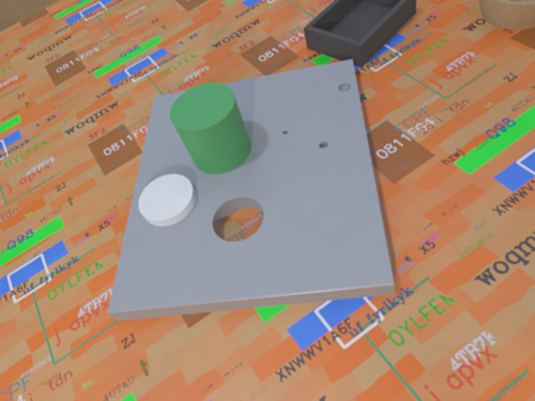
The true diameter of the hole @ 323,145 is 0.7 cm.
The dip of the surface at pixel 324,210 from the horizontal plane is 0°.
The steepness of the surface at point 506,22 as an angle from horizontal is 80°.
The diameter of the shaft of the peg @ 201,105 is 5.0 cm.
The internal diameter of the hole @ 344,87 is 1.0 cm.
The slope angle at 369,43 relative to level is 89°.
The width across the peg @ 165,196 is 4.4 cm.
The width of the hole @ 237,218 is 3.9 cm.
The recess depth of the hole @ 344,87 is 0.3 cm.
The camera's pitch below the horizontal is 52°.
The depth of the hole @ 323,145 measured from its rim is 0.5 cm.
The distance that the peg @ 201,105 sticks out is 5.0 cm.
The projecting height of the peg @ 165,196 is 0.8 cm.
